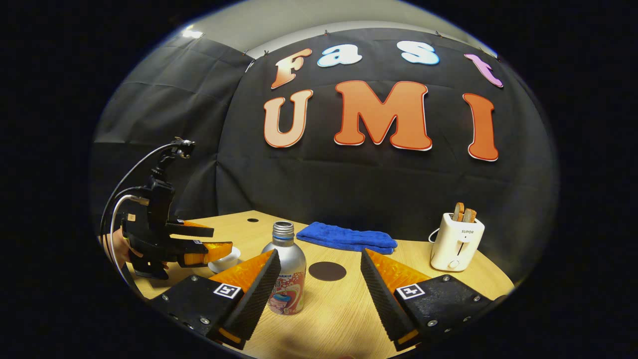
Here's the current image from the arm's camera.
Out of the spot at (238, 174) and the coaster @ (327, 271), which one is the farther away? Of the spot at (238, 174) and the coaster @ (327, 271), the one with the larger depth is the spot at (238, 174).
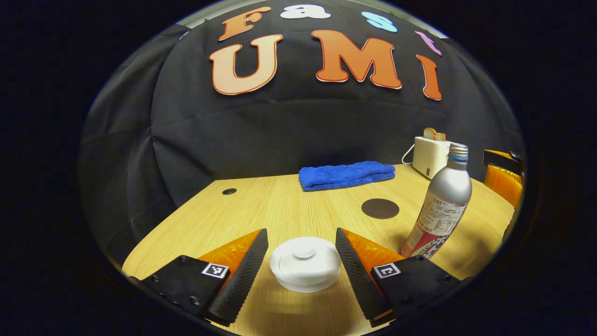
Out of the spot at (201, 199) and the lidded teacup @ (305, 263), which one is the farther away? Of the spot at (201, 199) and the lidded teacup @ (305, 263), the one with the larger depth is the spot at (201, 199).
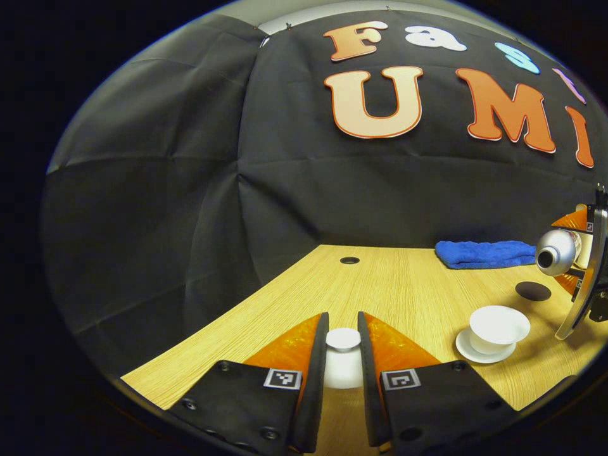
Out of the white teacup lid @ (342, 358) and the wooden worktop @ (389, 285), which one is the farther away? Of the white teacup lid @ (342, 358) and the wooden worktop @ (389, 285), the one with the larger depth is the wooden worktop.
